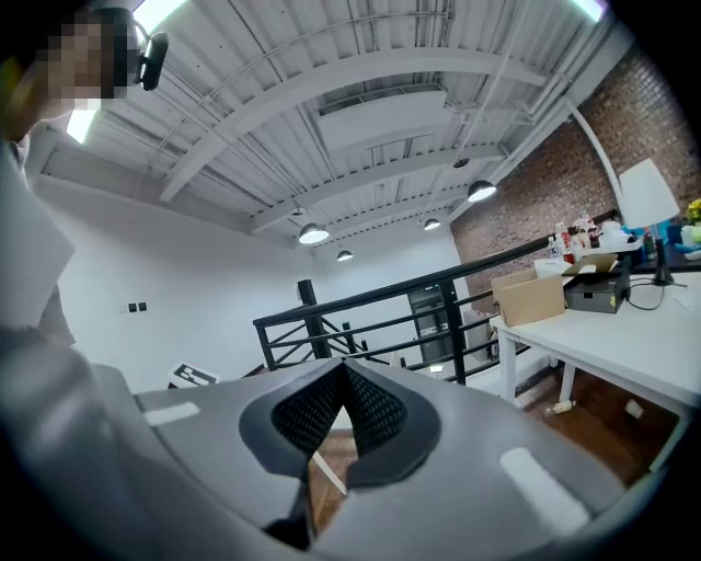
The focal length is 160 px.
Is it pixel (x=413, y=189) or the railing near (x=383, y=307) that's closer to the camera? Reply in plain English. Between pixel (x=413, y=189) and the railing near (x=383, y=307), the one closer to the camera is pixel (x=413, y=189).
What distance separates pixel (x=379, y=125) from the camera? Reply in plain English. The range from the camera to pixel (x=379, y=125) is 1.48m.
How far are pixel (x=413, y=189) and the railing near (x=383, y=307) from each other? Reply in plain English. From pixel (x=413, y=189) to the railing near (x=383, y=307) it is 3.91m.
